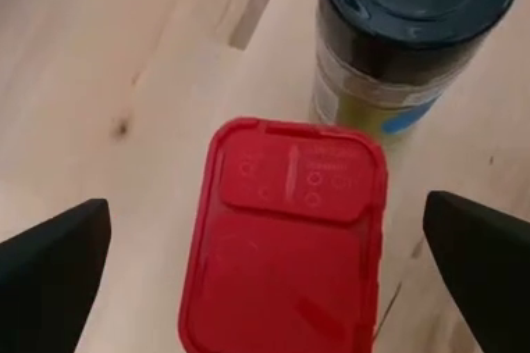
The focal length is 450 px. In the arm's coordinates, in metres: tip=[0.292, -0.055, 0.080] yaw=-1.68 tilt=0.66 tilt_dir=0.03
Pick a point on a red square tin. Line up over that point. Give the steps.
Red square tin: pixel (283, 249)
Spot straight below the gripper: (265, 223)
Error right in the image: about 0.005 m
Error up in the image: about -0.007 m
Image right, in the arm's axes = (cos(yaw), sin(yaw)) = (cos(-1.68), sin(-1.68)) = (-0.109, -0.994)
Image up, in the arm's axes = (-sin(yaw), cos(yaw)) = (0.994, -0.109)
Move = error right * image right + error up * image up = 0.005 * (-0.109, -0.994) + (-0.007) * (0.994, -0.109) = (-0.008, -0.004) m
Target = tip + move = (0.292, -0.055) + (-0.008, -0.004) = (0.284, -0.059) m
Distance to move = sqrt((-0.008)^2 + (-0.004)^2) = 0.009 m
Already lined up (within 0.02 m)? 0.009 < 0.02, so yes
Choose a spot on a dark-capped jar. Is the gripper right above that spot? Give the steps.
Dark-capped jar: pixel (415, 3)
Spot straight below the gripper: (265, 223)
Error right in the image: about 0.036 m
Error up in the image: about 0.046 m
Image right, in the arm's axes = (cos(yaw), sin(yaw)) = (cos(-1.68), sin(-1.68)) = (-0.109, -0.994)
Image up, in the arm's axes = (-sin(yaw), cos(yaw)) = (0.994, -0.109)
Move = error right * image right + error up * image up = 0.036 * (-0.109, -0.994) + 0.046 * (0.994, -0.109) = (0.042, -0.041) m
Target = tip + move = (0.292, -0.055) + (0.042, -0.041) = (0.334, -0.096) m
Distance to move = sqrt(0.042^2 + (-0.041)^2) = 0.059 m
Lined up (within 0.02 m)? 0.059 >= 0.02, so no
